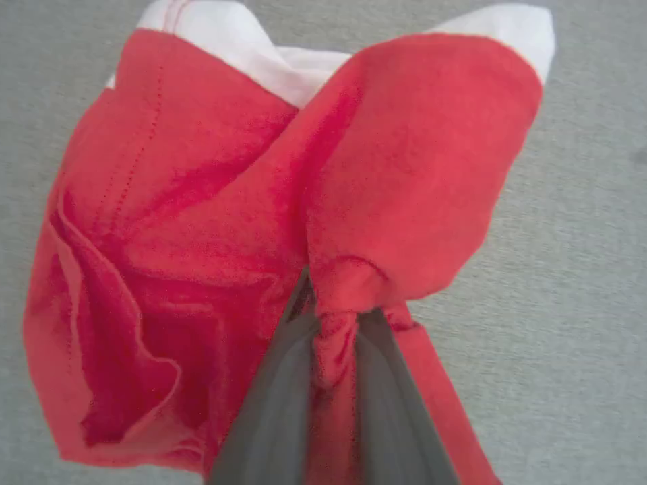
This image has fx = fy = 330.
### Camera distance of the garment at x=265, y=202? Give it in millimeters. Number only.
108

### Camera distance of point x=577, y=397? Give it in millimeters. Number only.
164

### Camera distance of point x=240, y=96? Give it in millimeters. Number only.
116

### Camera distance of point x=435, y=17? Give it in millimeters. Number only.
176

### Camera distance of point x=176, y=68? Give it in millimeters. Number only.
109

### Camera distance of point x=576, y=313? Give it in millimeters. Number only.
168

